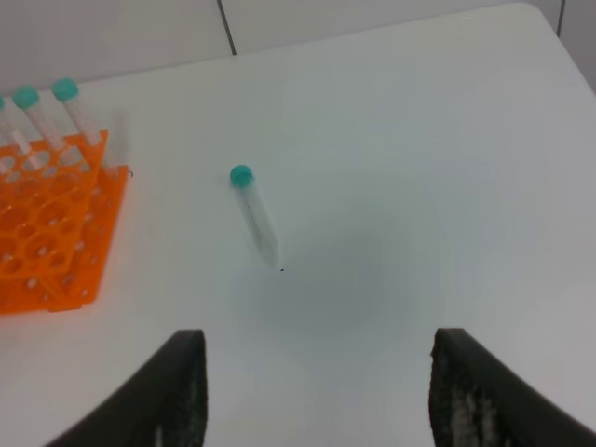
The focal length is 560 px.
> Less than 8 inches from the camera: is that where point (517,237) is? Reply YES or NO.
NO.
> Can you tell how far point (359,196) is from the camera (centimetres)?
50.1 centimetres.
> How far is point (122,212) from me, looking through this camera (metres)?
0.545 metres.
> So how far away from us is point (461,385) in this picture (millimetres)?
107 millimetres.
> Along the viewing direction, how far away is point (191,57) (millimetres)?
679 millimetres.
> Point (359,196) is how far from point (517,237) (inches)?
5.3 inches.
